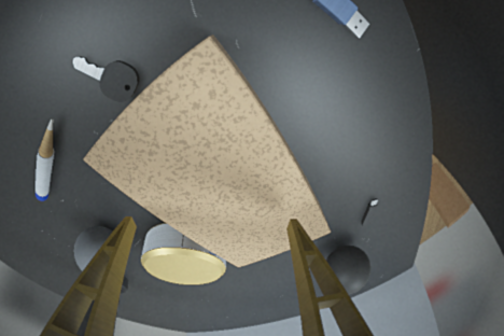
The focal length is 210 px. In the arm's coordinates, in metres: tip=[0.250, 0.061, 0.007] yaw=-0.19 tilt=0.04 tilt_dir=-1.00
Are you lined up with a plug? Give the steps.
Plug: pixel (340, 9)
Where the gripper would land: (208, 208)
Error right in the image: about 0.068 m
Error up in the image: about 0.115 m
Image right, in the arm's axes = (cos(yaw), sin(yaw)) = (cos(-0.19), sin(-0.19)) = (0.982, -0.189)
Image up, in the arm's axes = (-sin(yaw), cos(yaw)) = (0.189, 0.982)
Move = error right * image right + error up * image up = 0.068 * (0.982, -0.189) + 0.115 * (0.189, 0.982) = (0.089, 0.100) m
New position = tip + move = (0.250, 0.061) + (0.089, 0.100) = (0.339, 0.161) m
Length of the move = sqrt(0.089^2 + 0.100^2) = 0.134 m
Lined up (within 0.02 m)? 0.134 >= 0.02, so no
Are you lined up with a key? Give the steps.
Key: pixel (112, 78)
Where the gripper would land: (208, 208)
Error right in the image: about -0.053 m
Error up in the image: about 0.075 m
Image right, in the arm's axes = (cos(yaw), sin(yaw)) = (cos(-0.19), sin(-0.19)) = (0.982, -0.189)
Image up, in the arm's axes = (-sin(yaw), cos(yaw)) = (0.189, 0.982)
Move = error right * image right + error up * image up = -0.053 * (0.982, -0.189) + 0.075 * (0.189, 0.982) = (-0.038, 0.084) m
New position = tip + move = (0.250, 0.061) + (-0.038, 0.084) = (0.212, 0.145) m
Length of the move = sqrt((-0.038)^2 + 0.084^2) = 0.092 m
Lined up (within 0.02 m)? 0.092 >= 0.02, so no
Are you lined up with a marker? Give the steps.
Marker: pixel (44, 165)
Where the gripper would land: (208, 208)
Error right in the image: about -0.134 m
Error up in the image: about 0.026 m
Image right, in the arm's axes = (cos(yaw), sin(yaw)) = (cos(-0.19), sin(-0.19)) = (0.982, -0.189)
Image up, in the arm's axes = (-sin(yaw), cos(yaw)) = (0.189, 0.982)
Move = error right * image right + error up * image up = -0.134 * (0.982, -0.189) + 0.026 * (0.189, 0.982) = (-0.127, 0.051) m
New position = tip + move = (0.250, 0.061) + (-0.127, 0.051) = (0.123, 0.112) m
Length of the move = sqrt((-0.127)^2 + 0.051^2) = 0.137 m
Lined up (within 0.02 m)? 0.137 >= 0.02, so no
